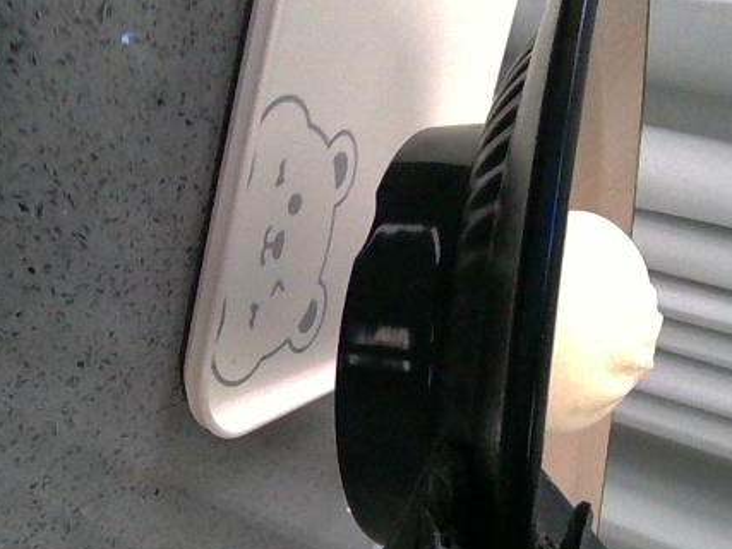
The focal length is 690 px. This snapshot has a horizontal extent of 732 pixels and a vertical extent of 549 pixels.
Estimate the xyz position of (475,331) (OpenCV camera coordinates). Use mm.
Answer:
(15, 8, 94)

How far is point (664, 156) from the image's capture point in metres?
0.468

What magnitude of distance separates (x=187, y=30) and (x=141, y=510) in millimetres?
163

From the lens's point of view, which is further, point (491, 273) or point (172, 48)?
point (172, 48)

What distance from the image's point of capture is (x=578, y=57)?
8.2 cm

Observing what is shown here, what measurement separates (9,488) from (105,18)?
12.5 cm

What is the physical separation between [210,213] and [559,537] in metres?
0.190

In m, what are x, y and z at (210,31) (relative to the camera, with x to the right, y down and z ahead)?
(-0.048, -0.074, 0.215)

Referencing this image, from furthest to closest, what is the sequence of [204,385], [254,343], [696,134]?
[696,134] → [254,343] → [204,385]

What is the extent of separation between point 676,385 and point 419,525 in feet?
1.445

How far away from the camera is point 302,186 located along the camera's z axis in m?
0.284

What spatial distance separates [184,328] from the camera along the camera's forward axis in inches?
9.56

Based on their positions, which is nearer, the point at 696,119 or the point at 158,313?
the point at 158,313

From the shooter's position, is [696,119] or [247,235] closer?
[247,235]

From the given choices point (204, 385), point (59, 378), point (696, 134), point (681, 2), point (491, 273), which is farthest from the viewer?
point (696, 134)

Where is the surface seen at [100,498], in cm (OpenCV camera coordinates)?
(-8.6, 7.2, 22.1)

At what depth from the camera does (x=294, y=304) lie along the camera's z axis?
30.7 cm

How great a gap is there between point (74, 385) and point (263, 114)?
0.105 meters

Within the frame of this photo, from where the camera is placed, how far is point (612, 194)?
8.97 inches

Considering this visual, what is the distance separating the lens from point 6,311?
170mm

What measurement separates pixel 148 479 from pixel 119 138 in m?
0.123

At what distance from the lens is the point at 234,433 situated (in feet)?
0.881

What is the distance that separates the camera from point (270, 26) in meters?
0.227
